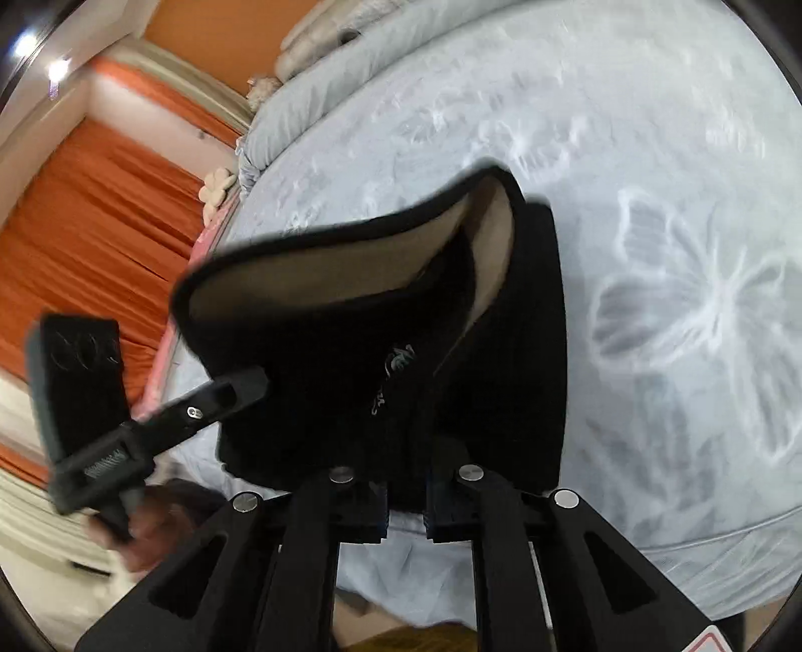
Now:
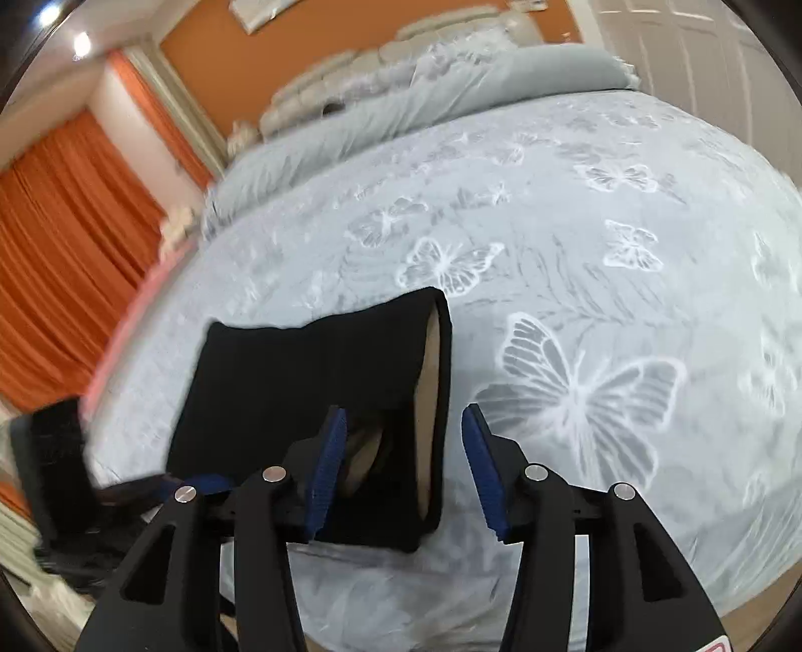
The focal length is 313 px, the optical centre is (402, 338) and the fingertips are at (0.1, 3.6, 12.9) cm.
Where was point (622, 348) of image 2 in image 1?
[756, 235]
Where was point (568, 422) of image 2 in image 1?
[719, 329]
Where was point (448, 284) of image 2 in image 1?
[530, 163]
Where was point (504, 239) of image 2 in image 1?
[585, 111]
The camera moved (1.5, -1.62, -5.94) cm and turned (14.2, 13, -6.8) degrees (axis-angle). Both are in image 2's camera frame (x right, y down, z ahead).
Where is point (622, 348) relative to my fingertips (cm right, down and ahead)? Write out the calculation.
Match in image 1: (756, 235)
Lens distortion: too large to triangulate
Depth by eye ≈ 17.6 cm
Right of the camera ≈ 15.1 cm
Down from the camera ≈ 0.7 cm
From the fingertips = (right, down, depth) − fingertips = (15.1, 0.7, 17.6) − (0.1, 3.6, 12.9) = (15.0, -2.9, 4.7) cm
Is that point where the fingertips would close? no
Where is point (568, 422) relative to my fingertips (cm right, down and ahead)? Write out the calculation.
Match in image 1: (719, 329)
Lens distortion: too large to triangulate
Depth by eye ≈ 16.7 cm
Right of the camera ≈ 10.1 cm
Down from the camera ≈ 5.2 cm
From the fingertips = (right, down, depth) − fingertips = (10.1, 5.2, 16.7) − (0.1, 3.6, 12.9) = (10.0, 1.6, 3.8) cm
Is that point where the fingertips would close? no
